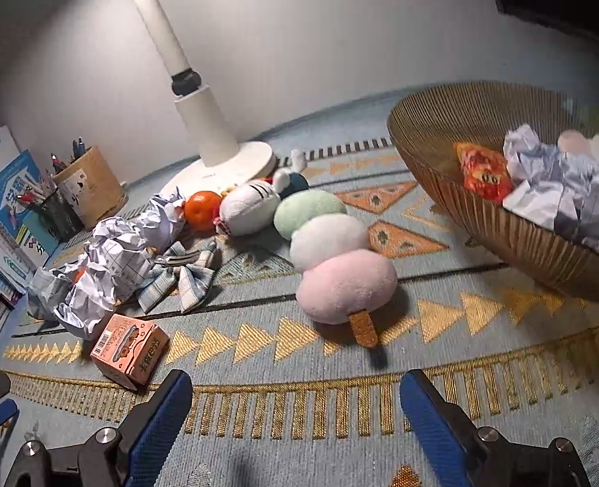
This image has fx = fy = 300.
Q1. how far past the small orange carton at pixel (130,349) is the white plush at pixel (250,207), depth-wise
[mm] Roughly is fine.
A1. 45 millimetres

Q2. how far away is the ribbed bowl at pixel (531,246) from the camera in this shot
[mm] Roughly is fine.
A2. 90 millimetres

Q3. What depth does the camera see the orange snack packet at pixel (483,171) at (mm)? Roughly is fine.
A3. 182 millimetres

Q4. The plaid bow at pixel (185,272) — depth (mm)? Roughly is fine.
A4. 219 millimetres

